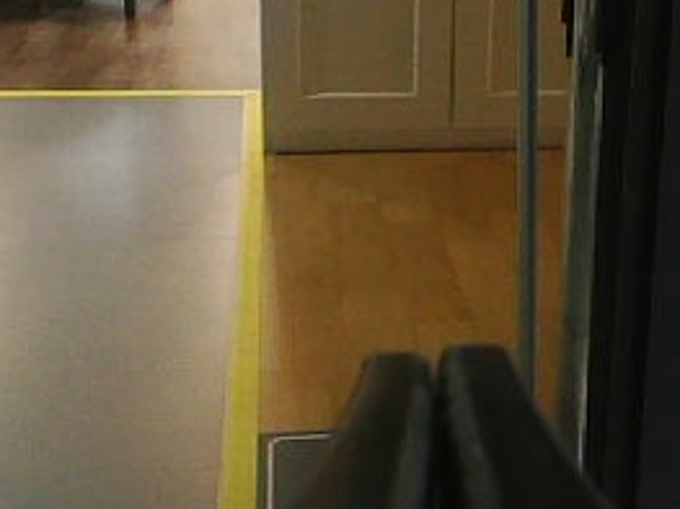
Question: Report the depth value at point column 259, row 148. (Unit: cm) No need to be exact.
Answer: Somewhere near 345 centimetres.

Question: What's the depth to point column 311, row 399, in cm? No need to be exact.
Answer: It's about 217 centimetres away.

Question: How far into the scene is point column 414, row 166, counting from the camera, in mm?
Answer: Looks like 3312 millimetres.

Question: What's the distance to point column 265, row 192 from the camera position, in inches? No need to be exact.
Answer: Estimated at 123 inches.

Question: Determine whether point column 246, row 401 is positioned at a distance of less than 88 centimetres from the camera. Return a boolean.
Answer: false

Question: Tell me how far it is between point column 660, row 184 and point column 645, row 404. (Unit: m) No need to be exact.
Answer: ~0.10 metres

